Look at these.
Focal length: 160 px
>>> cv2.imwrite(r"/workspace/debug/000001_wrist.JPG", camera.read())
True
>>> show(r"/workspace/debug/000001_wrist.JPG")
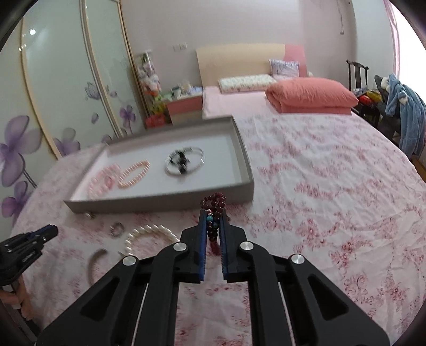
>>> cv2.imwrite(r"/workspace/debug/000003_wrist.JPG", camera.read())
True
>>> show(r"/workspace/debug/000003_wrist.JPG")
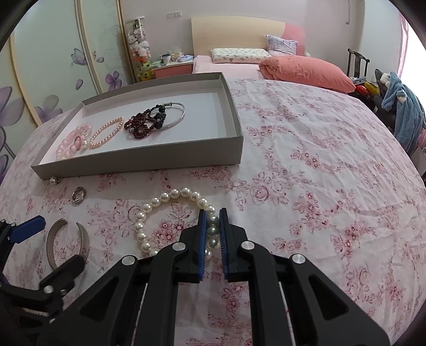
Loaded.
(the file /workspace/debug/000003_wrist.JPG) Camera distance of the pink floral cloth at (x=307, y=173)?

Approximately 15.1 centimetres.

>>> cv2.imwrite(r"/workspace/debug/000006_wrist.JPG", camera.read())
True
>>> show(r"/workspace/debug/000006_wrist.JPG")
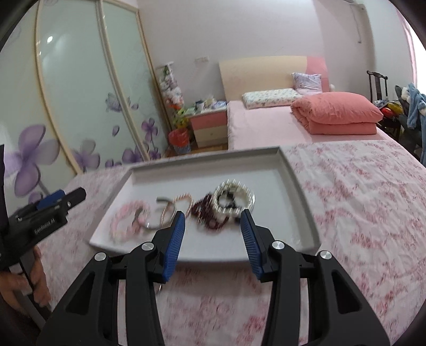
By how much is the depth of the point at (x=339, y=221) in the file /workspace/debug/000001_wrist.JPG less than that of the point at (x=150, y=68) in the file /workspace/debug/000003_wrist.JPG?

146.6 centimetres.

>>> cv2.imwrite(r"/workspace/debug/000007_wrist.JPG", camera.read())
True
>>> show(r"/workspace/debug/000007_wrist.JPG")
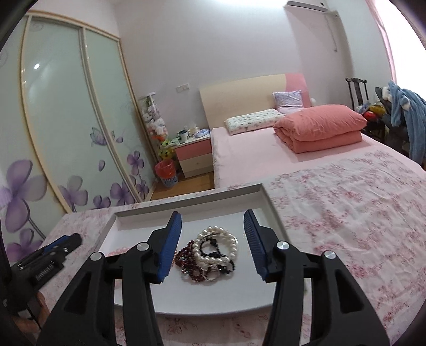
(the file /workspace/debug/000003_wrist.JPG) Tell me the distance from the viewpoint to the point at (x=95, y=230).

Approximately 12.0 centimetres.

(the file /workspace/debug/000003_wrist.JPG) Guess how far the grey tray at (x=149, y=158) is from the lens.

Approximately 14.7 centimetres.

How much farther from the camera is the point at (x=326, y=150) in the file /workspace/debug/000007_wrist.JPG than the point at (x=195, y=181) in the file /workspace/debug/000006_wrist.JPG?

66.1 centimetres.

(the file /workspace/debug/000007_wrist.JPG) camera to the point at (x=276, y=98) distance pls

Approximately 184.6 centimetres.

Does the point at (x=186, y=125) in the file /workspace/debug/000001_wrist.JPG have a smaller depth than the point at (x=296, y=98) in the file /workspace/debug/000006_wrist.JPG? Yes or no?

Yes.

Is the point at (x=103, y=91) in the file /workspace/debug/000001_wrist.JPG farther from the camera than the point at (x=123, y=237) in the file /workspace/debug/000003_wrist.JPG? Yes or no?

Yes.

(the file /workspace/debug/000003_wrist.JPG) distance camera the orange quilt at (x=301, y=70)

Approximately 81.9 centimetres.

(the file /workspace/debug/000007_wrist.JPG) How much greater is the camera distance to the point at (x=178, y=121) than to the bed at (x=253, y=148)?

Approximately 84.1 centimetres.

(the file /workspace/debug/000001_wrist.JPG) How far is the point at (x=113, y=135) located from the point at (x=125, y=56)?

Approximately 113.0 centimetres.

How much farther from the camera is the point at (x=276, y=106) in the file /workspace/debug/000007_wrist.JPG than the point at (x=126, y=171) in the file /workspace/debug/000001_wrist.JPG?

164.6 centimetres.

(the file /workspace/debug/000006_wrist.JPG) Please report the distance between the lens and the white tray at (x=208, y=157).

Approximately 31.8 centimetres.

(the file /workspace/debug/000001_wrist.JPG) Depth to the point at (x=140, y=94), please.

Approximately 195.5 centimetres.

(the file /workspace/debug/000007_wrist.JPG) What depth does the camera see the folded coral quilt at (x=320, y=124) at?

Approximately 90.7 centimetres.

